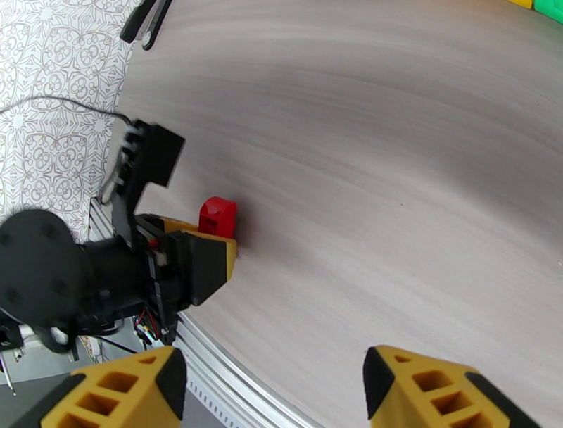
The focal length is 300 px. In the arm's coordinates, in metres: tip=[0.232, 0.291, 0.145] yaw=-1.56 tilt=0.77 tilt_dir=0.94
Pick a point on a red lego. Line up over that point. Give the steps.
Red lego: pixel (217, 212)
Where the gripper would land: (400, 276)
Error right in the picture ≈ -0.157 m
Error up in the picture ≈ 0.044 m
Picture right, in the arm's axes = (cos(yaw), sin(yaw)) = (cos(-1.56), sin(-1.56)) = (0.011, -1.000)
Picture up, in the arm's axes = (-sin(yaw), cos(yaw)) = (1.000, 0.011)
Move = error right * picture right + error up * picture up = -0.157 * (0.011, -1.000) + 0.044 * (1.000, 0.011) = (0.042, 0.157) m
New position = tip + move = (0.232, 0.291) + (0.042, 0.157) = (0.274, 0.448) m
Distance to move = sqrt(0.042^2 + 0.157^2) = 0.163 m
Lined up already (within 0.02 m)? 0.163 >= 0.02, so no
